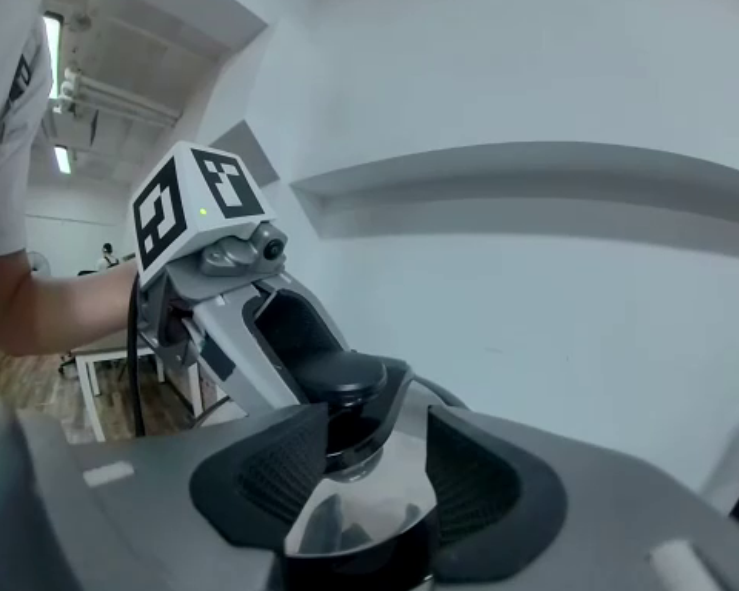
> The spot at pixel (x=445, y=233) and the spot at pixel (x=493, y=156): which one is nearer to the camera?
Looks like the spot at pixel (x=493, y=156).
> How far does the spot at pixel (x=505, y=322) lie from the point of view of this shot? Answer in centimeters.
The depth is 51.5 centimeters.
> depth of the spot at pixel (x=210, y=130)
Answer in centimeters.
About 61.4 centimeters.
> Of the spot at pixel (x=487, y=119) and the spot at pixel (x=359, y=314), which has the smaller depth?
Looks like the spot at pixel (x=487, y=119).
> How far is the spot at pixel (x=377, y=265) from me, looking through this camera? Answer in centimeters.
About 69.0 centimeters.
